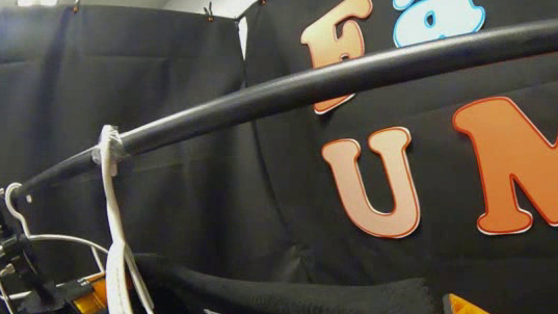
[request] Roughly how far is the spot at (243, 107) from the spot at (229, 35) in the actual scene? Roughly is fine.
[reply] 1.30m.
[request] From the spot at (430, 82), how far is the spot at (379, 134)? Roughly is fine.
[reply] 0.20m.
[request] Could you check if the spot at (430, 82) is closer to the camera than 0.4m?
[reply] No.
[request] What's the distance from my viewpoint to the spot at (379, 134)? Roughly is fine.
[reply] 0.79m.
